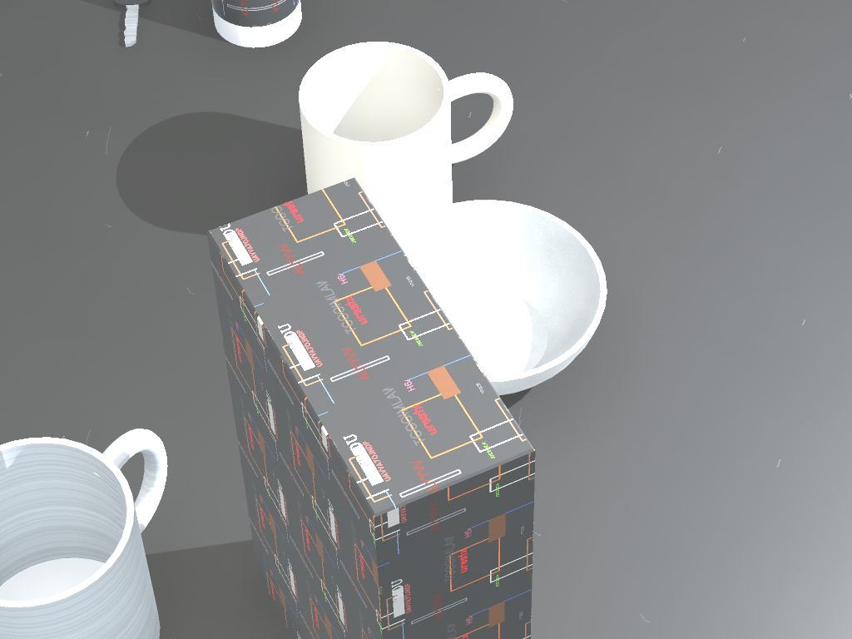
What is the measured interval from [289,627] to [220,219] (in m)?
0.252

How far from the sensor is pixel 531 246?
3.447ft

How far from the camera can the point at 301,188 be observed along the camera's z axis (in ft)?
3.647

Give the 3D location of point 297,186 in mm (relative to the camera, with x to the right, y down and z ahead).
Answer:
(-66, -69, 1112)

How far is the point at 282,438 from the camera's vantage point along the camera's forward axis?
2.615 feet

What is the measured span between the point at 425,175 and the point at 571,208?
90 mm

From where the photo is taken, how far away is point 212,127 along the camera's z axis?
3.747ft

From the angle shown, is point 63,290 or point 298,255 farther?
point 63,290

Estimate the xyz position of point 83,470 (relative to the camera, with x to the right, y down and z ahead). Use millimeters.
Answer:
(-144, 64, 905)

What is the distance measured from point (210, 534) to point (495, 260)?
0.201 meters

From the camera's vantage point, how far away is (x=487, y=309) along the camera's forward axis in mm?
1050

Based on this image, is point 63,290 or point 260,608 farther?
point 63,290

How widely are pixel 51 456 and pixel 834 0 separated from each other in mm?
537

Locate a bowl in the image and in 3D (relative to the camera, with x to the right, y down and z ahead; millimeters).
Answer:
(509, 285), at (41, -17, 1056)

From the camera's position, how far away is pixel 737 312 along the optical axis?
105.0 centimetres

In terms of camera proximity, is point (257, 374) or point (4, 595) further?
point (4, 595)

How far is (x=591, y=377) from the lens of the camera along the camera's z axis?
102.6cm

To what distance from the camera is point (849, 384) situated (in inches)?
40.13
